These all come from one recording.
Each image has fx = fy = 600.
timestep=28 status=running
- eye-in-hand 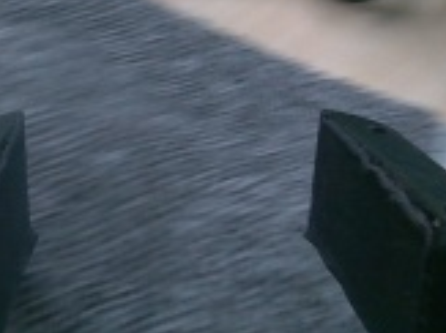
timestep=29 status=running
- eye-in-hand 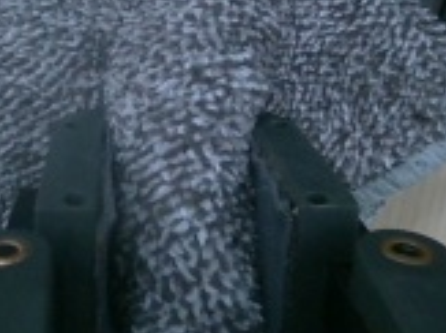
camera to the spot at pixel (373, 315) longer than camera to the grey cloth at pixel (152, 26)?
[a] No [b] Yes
a
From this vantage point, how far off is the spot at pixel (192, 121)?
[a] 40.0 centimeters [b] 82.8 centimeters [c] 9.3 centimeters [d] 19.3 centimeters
c
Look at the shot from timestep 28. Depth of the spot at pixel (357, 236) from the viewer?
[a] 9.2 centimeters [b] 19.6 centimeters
a
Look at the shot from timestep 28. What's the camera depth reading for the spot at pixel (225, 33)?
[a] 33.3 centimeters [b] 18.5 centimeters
b
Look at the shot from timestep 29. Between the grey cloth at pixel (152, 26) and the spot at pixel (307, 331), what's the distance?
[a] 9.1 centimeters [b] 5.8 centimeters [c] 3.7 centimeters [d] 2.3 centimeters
b
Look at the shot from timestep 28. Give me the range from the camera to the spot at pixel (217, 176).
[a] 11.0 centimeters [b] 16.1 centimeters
b
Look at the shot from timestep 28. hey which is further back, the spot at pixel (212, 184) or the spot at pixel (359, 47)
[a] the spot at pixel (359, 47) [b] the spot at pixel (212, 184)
a
